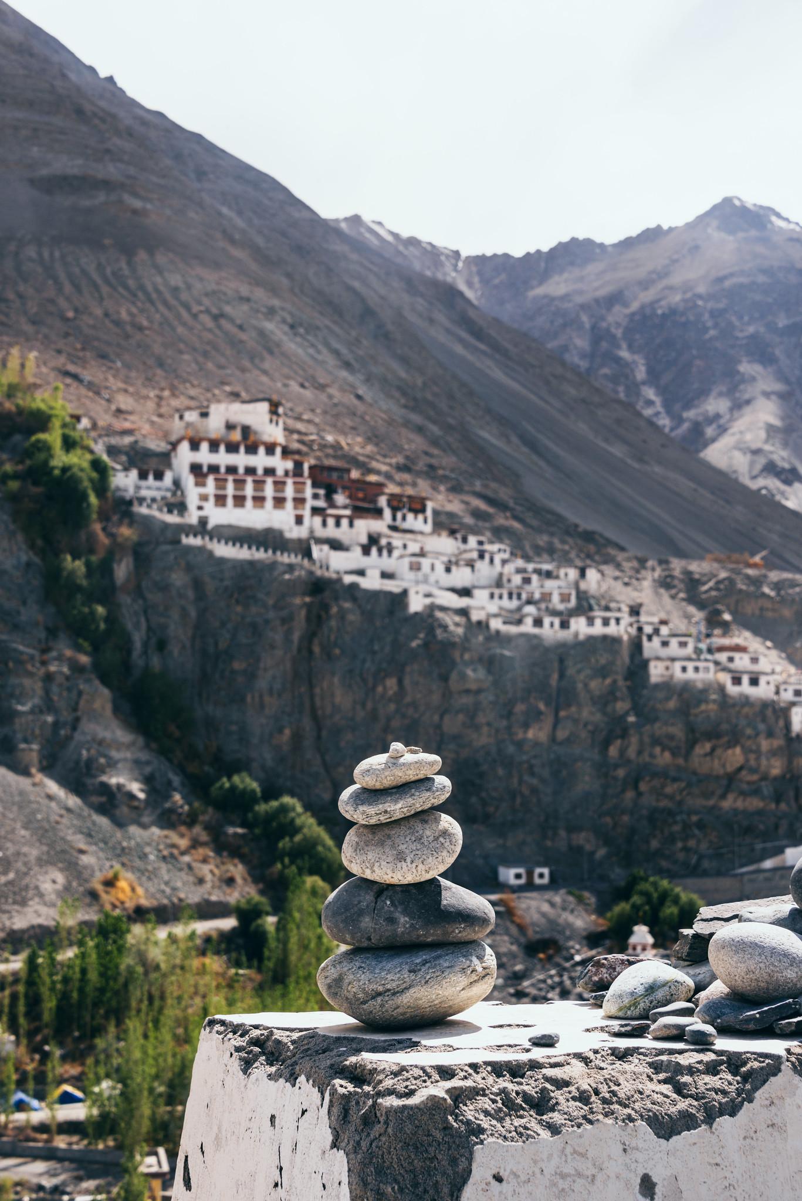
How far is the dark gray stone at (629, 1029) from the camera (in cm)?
903.1
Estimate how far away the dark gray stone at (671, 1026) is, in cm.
871.1
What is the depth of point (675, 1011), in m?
9.602
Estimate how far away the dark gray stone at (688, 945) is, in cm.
1128.9
